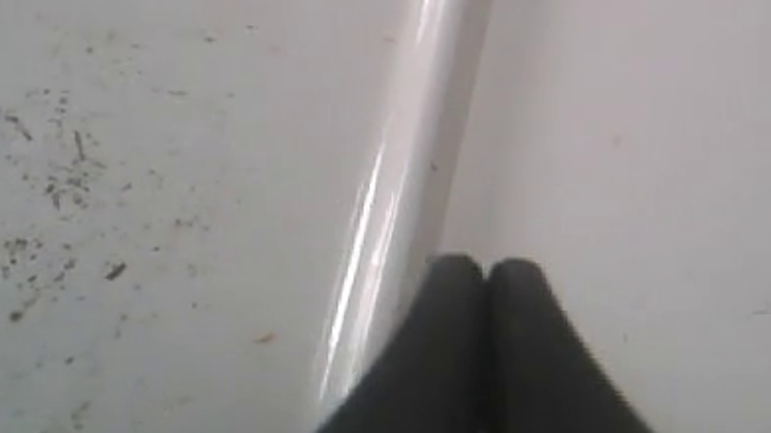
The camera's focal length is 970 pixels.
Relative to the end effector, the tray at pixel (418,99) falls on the left.
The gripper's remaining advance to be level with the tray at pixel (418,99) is 171mm.
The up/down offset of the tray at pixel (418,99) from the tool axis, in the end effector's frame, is 37mm down.
